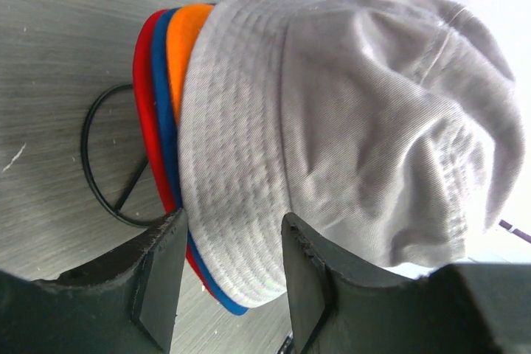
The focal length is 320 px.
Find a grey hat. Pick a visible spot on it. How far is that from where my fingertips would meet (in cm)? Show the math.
Where the fingertips would meet: pixel (231, 217), depth ≈ 14.9 cm
Grey hat: pixel (351, 125), depth ≈ 14.4 cm
Forward = object depth - fingertip depth = 14.4 - 14.9 = -0.5 cm
Right of the fingertips ≈ 5.4 cm
Down from the fingertips ≈ -4.2 cm
Distance = √(forward² + right² + down²) = √((-0.5)² + 5.4² + (-4.2)²) = 6.9 cm
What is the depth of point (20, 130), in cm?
22.1
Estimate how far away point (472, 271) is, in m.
0.03
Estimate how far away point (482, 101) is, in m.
0.14
